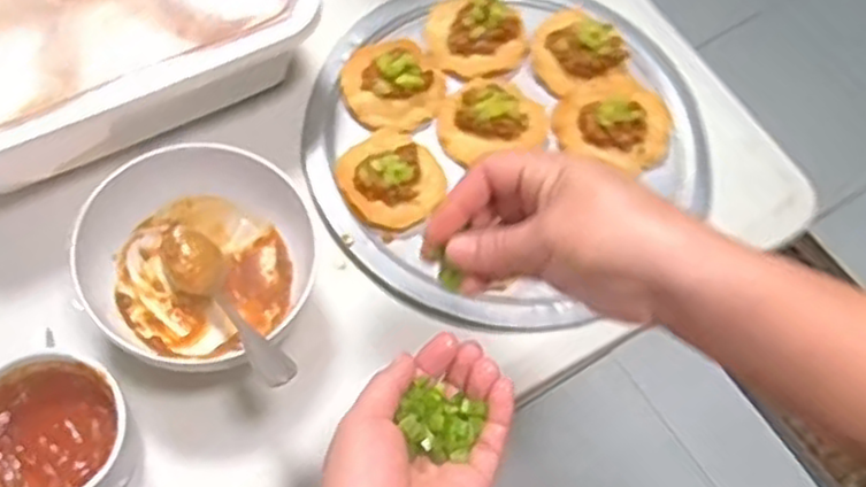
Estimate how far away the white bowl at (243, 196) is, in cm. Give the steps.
Edges: (70, 257), (315, 257)
Physical span ~ 16.7 cm
Apparent span = 315 - 70 = 245 px
Focal length ~ 830 px
Depth = focal length * physical span / apparent span = 830 * 16.7 / 245 = 56.6 cm
